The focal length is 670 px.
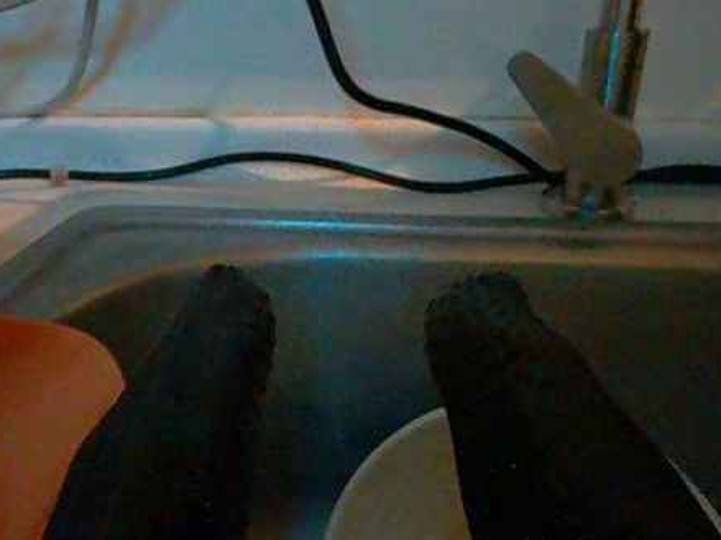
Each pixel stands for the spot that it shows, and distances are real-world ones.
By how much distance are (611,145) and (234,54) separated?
0.211 meters

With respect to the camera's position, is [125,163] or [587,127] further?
[125,163]

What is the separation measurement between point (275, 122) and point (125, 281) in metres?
0.149

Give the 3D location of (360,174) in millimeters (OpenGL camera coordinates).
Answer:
(-1, 54, -375)

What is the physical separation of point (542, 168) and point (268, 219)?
5.99 inches

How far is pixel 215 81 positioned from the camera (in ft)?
1.255

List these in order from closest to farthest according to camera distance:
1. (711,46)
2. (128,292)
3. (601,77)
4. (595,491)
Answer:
(595,491) → (128,292) → (601,77) → (711,46)

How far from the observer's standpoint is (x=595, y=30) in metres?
0.316

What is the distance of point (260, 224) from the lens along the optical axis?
1.043ft

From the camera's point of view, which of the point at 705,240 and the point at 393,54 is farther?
the point at 393,54

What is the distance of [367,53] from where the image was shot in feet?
1.219

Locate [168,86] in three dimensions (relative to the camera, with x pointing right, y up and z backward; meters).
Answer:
(-0.115, 0.110, -0.384)

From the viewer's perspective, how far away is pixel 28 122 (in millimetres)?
387

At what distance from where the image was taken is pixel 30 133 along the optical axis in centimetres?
38.6

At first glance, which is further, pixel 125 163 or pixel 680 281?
pixel 125 163

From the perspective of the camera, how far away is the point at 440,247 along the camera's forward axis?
31.7 centimetres

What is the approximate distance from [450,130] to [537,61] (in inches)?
3.49

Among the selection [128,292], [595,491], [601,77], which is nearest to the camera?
[595,491]

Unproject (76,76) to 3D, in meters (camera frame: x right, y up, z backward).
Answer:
(-0.171, 0.117, -0.381)

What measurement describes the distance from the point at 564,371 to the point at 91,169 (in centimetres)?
37.3

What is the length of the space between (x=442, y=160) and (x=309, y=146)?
7.6 centimetres

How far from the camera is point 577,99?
0.961ft

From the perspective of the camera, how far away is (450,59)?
369 mm
